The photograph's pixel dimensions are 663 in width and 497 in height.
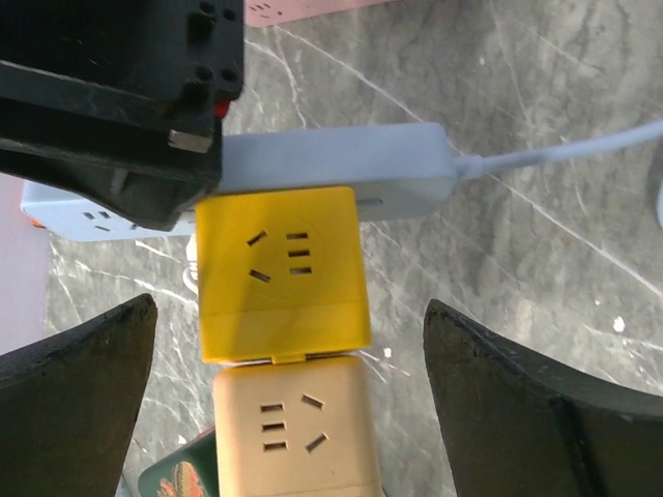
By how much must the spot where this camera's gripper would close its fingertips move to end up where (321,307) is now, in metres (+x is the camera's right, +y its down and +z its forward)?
(0.010, 0.001, 0.003)

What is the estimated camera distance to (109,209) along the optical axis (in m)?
0.157

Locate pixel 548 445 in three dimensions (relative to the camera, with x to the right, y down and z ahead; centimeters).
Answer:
(3.5, 3.2, 7.3)

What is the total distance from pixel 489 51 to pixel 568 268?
13.8 centimetres

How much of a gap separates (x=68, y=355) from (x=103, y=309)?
455 mm

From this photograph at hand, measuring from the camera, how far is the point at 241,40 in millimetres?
109

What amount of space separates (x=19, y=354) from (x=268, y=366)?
0.257 feet

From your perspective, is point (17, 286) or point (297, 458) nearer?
point (297, 458)

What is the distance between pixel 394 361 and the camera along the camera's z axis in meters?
0.324

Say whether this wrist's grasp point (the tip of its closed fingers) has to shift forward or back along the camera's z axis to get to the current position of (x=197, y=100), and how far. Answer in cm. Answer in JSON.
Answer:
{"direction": "back", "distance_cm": 5.1}

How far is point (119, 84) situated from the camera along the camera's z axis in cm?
8.5

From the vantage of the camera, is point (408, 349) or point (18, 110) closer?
point (18, 110)

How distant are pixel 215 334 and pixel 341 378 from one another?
0.045 metres

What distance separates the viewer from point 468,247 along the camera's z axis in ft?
0.956

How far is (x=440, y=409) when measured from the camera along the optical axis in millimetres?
130

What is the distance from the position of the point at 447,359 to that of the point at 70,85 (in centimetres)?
11.0

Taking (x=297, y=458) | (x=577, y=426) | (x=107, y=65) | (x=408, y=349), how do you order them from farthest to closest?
(x=408, y=349) > (x=297, y=458) > (x=107, y=65) > (x=577, y=426)

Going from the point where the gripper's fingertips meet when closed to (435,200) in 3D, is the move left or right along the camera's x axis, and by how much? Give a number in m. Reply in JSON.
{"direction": "right", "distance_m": 0.057}

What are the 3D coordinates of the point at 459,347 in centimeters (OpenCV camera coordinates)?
(3.2, 2.5, 11.3)

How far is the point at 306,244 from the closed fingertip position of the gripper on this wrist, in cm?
2.1

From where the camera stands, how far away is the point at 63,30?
0.083 meters

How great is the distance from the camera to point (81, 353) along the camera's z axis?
0.095m

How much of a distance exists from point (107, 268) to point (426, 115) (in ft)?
1.244

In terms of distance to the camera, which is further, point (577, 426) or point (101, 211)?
point (101, 211)

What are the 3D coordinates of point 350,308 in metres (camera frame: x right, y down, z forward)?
(0.006, 0.020, 0.152)

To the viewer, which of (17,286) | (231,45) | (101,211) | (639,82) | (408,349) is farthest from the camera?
(17,286)

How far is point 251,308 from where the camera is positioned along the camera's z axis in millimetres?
150
